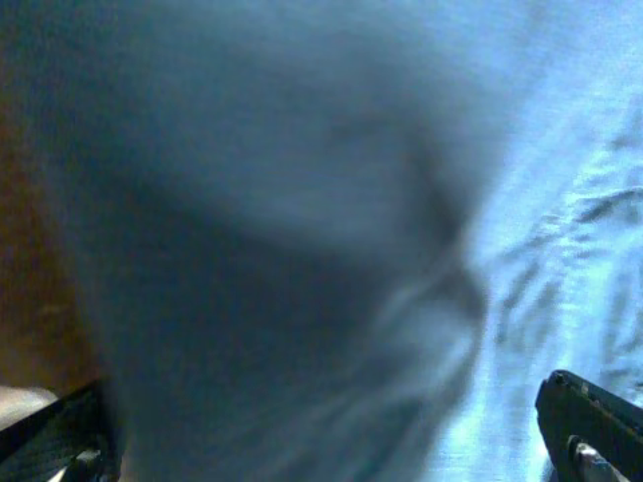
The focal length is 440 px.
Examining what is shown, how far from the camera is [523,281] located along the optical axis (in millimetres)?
187

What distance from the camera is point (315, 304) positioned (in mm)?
122

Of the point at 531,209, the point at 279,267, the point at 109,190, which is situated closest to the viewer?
the point at 109,190

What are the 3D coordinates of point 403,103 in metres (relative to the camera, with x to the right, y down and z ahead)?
(0.024, -0.040, 0.126)

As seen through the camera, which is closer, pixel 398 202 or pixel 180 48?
pixel 180 48

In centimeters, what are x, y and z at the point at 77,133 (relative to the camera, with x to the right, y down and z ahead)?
(-4.5, -2.0, 8.1)

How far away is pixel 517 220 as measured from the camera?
0.176 metres

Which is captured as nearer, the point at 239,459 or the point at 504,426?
the point at 239,459

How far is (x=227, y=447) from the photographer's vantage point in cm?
11.4

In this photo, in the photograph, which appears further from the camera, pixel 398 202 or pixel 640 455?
pixel 398 202

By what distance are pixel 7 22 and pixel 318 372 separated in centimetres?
10.5

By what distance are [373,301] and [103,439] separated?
0.080 m

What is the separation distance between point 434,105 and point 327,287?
65mm

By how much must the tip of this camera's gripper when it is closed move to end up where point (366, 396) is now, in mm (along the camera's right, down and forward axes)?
(13, 18, 48)

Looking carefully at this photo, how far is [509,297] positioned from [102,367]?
155 millimetres

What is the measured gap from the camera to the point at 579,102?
182mm

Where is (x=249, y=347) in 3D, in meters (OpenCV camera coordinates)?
(-0.018, 0.027, 0.111)

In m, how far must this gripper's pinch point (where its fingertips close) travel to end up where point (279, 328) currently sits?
0.027

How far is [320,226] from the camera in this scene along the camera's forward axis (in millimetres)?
117

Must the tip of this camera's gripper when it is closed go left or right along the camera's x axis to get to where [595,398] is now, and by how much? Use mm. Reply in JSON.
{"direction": "right", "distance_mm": 47}

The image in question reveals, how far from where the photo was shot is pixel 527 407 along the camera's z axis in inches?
8.37

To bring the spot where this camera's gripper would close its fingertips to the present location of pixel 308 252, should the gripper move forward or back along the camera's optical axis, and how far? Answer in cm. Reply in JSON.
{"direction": "forward", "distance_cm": 2.1}

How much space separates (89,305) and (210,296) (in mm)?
25

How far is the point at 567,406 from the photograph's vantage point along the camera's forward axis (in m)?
0.083

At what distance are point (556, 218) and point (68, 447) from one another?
7.72 inches

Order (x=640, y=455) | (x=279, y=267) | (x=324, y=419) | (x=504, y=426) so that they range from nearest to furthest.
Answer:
(x=640, y=455), (x=279, y=267), (x=324, y=419), (x=504, y=426)

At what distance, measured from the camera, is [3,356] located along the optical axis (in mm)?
83
